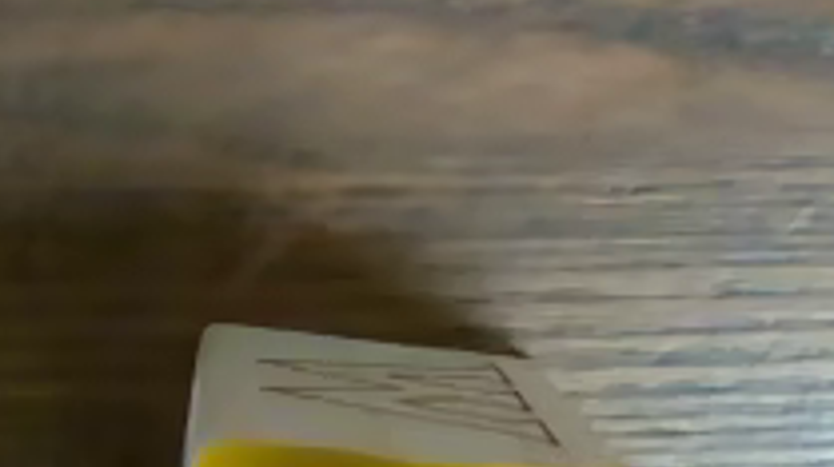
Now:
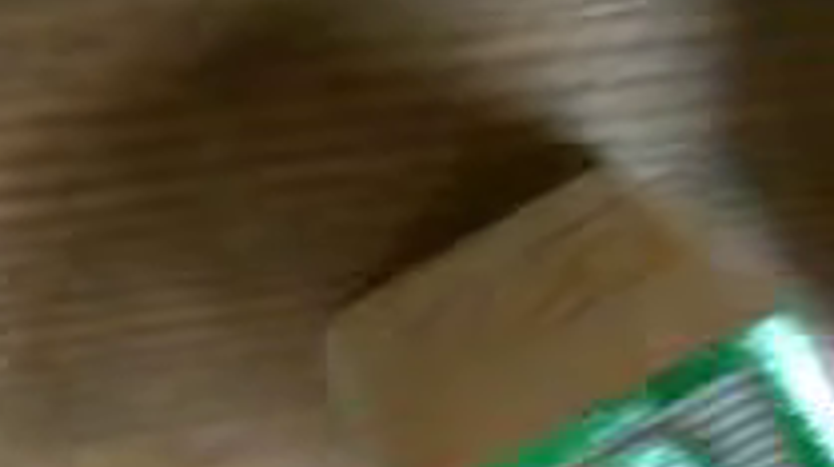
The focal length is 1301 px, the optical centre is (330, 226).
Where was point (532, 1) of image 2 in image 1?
out of view
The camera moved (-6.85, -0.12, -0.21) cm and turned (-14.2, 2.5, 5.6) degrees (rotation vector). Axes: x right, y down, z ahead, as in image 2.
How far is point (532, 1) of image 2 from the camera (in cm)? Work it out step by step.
Match in image 1: out of view, so can't triangulate
Depth ≈ 10.7 cm
